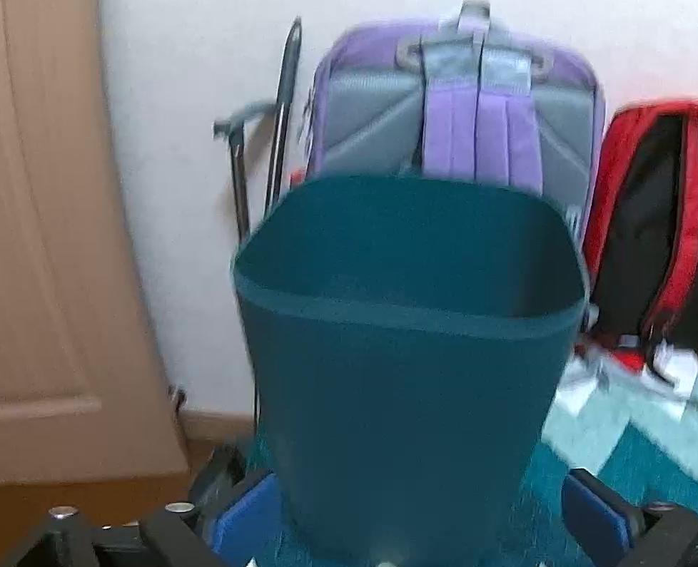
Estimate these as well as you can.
Estimate the true distance between the teal-and-white rug @ (635, 438) and the teal waste bin @ (407, 360). Report lengths in inches. 16.8
I'd like to know the distance between the purple backpack @ (457, 110) and the red-and-black backpack @ (685, 217). Report lengths in inches. 13.8
What's the depth of the teal-and-white rug @ (635, 438) in this frame? Report lengths in inches. 21.6
